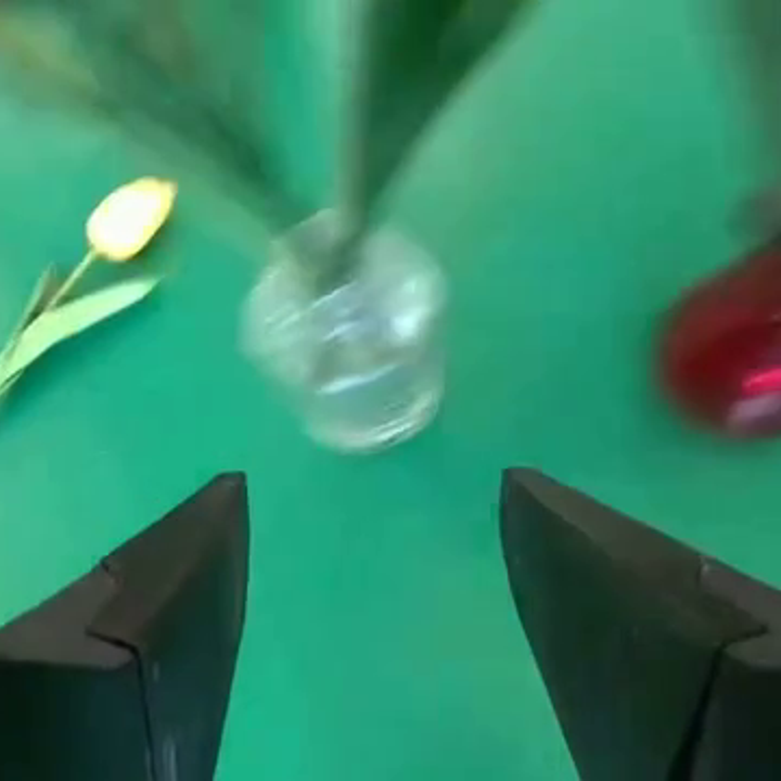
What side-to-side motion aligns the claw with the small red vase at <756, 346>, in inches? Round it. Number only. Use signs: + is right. 6
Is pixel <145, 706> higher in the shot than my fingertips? Nope.
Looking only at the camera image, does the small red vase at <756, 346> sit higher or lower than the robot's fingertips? Higher.
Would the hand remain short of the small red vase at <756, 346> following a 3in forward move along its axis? Yep.
